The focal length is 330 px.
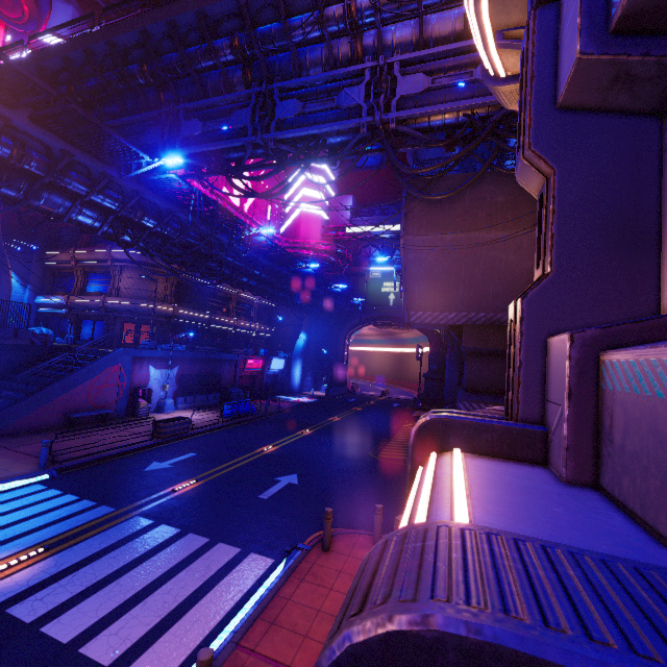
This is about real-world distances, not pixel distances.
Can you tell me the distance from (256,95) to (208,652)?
17624 millimetres

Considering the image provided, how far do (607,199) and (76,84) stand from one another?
23248 mm

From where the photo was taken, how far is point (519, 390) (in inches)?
82.4

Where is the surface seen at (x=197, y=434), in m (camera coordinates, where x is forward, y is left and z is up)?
(20.30, 8.28, -6.12)

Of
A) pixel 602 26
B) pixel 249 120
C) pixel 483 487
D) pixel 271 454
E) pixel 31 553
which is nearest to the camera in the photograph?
pixel 483 487

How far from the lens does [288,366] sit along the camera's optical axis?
45375 millimetres

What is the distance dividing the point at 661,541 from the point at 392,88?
15626mm

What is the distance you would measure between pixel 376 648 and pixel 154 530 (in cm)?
1163

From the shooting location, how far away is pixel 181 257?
66.9ft

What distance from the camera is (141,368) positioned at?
78.3ft

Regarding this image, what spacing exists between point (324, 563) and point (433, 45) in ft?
56.9

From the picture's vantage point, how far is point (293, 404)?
35.3 metres

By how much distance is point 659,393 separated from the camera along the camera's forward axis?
1161mm

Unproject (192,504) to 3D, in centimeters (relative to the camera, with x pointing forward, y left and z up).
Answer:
(1139, 482, -586)

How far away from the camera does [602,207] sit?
80.0 inches

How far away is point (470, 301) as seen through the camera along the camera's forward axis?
1611 cm

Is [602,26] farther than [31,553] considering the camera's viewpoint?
No

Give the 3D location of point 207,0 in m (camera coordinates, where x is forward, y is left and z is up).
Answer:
(13.05, 4.91, 13.03)

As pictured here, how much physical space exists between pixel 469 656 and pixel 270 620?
7971 millimetres

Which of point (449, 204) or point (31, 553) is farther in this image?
point (449, 204)

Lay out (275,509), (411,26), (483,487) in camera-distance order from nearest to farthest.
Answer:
1. (483,487)
2. (275,509)
3. (411,26)

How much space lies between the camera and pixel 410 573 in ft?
2.40

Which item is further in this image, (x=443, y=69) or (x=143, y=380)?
(x=143, y=380)
